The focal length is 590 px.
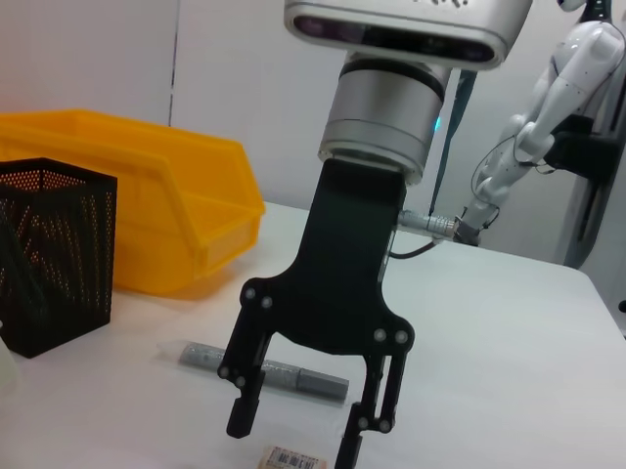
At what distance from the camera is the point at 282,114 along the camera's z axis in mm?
864

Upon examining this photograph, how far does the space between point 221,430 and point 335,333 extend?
0.12 meters

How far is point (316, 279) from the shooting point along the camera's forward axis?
260 millimetres

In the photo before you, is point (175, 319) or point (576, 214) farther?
point (576, 214)

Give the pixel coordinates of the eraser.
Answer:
[294, 459]

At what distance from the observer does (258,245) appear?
0.67 metres

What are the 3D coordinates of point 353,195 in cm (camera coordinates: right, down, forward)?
(2.0, -1.8, 25.9)

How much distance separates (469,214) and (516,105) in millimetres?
607

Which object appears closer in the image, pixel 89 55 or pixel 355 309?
pixel 355 309

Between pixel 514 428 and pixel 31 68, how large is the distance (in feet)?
1.76

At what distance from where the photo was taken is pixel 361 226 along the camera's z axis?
258mm

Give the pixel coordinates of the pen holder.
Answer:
(49, 254)

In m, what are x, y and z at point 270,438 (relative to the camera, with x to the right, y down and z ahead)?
(-0.020, 0.114, 0.339)

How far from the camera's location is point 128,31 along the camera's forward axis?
0.74m

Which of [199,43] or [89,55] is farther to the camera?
[199,43]

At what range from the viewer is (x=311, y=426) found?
14.01 inches

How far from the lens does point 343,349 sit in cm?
25.9

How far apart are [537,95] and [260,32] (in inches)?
57.25

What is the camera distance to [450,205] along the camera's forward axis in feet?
8.21
